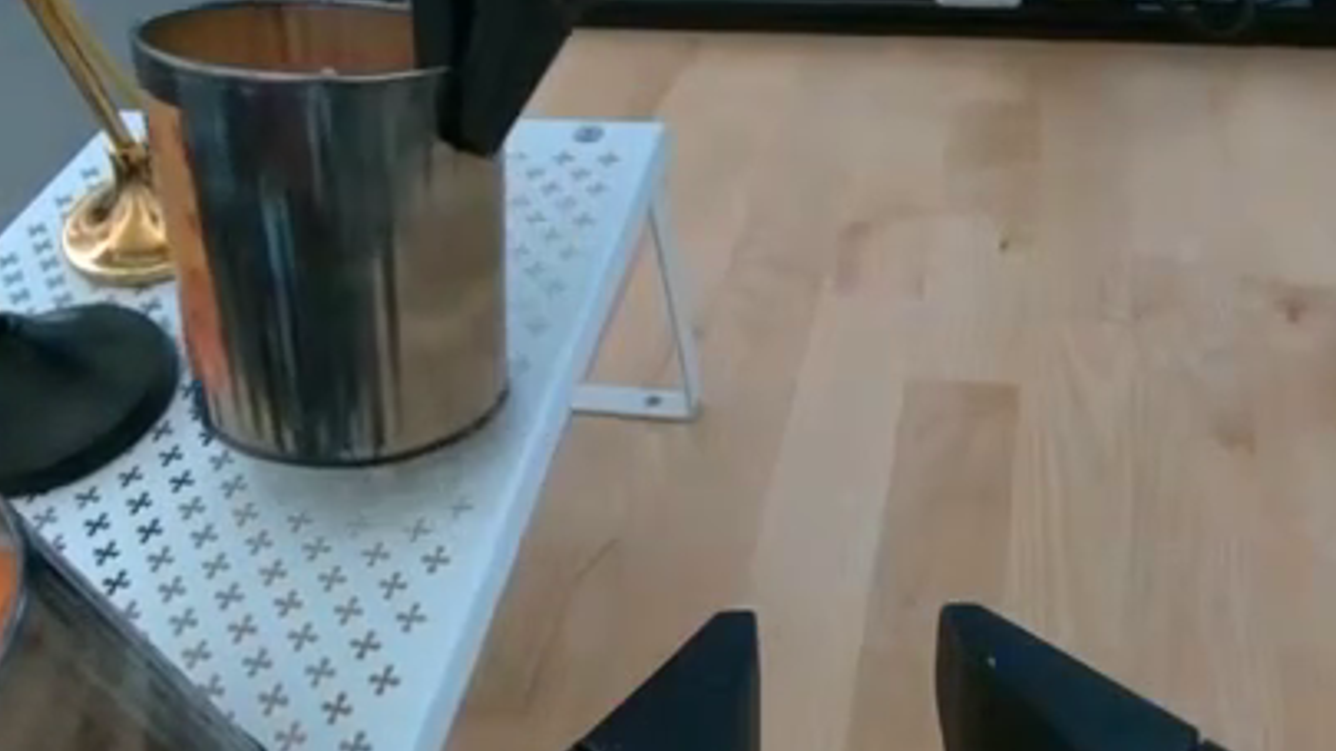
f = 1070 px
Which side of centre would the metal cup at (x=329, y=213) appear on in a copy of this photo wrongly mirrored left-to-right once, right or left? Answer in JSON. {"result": "right"}
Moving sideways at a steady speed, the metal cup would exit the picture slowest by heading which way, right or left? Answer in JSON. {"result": "right"}
